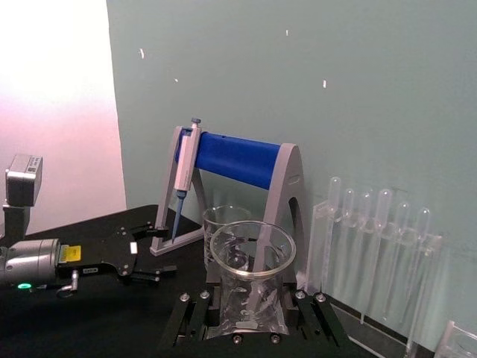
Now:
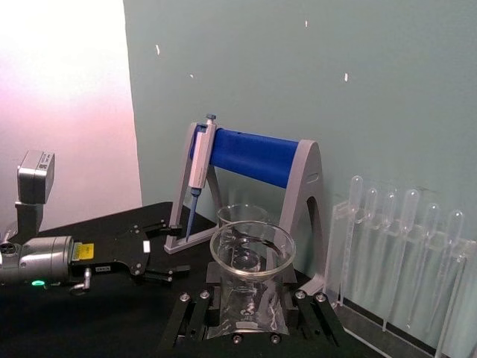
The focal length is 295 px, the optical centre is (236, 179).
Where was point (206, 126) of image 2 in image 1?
[191, 130]
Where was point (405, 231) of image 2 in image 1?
[379, 228]
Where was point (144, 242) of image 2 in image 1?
[131, 244]
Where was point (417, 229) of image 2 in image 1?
[390, 226]
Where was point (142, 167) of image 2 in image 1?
[127, 170]
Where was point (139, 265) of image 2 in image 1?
[126, 266]
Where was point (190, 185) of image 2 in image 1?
[175, 187]
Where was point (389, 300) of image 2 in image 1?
[366, 294]
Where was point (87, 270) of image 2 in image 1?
[74, 272]
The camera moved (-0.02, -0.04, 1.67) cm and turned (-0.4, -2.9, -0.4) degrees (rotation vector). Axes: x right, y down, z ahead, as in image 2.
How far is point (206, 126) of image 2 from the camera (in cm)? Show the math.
Same point in image 1: (191, 130)
Lens distortion: small
With the camera's turn undone = (191, 130) rotated by (0.4, 2.9, 0.4) degrees = (206, 128)
Parallax in y = 128 - 126 = 2 px, too small to triangulate
Depth ≈ 52.7 cm
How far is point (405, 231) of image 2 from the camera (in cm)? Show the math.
Same point in image 1: (379, 228)
Lens distortion: small
With the camera's turn undone = (379, 228) rotated by (0.4, 2.9, 0.4) degrees = (397, 228)
Parallax in x = 397 - 405 = -8 px, too small to triangulate
Depth ≈ 34.5 cm
